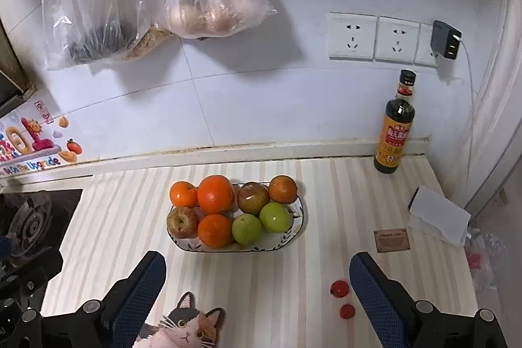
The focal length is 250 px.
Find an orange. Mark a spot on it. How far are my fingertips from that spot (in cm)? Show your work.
Where the fingertips would meet: pixel (259, 255), depth ~ 12.9 cm
Orange: pixel (214, 190), depth ~ 47.2 cm
Ahead = object depth - fingertip depth = 47.2 - 12.9 = 34.3 cm
Right of the fingertips ~ -8.2 cm
Down from the fingertips ~ -2.7 cm
Distance = sqrt(ahead**2 + right**2 + down**2) = sqrt(34.3**2 + (-8.2)**2 + (-2.7)**2) = 35.4 cm
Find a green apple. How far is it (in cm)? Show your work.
Pixel: (275, 216)
Edge pixels: (267, 204), (284, 231)
Apparent size = sqrt((284 - 267)**2 + (231 - 204)**2) = 32 px
Actual size ~ 5.9 cm
Distance from the camera = focal length * actual size / apparent size = 250 * 5.9 / 32 = 46.1 cm
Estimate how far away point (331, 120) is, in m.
0.521
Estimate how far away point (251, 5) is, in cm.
26.7
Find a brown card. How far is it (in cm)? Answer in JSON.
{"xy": [394, 240], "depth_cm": 43.3}
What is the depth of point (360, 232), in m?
0.457
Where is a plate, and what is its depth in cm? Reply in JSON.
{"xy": [270, 242], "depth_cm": 45.9}
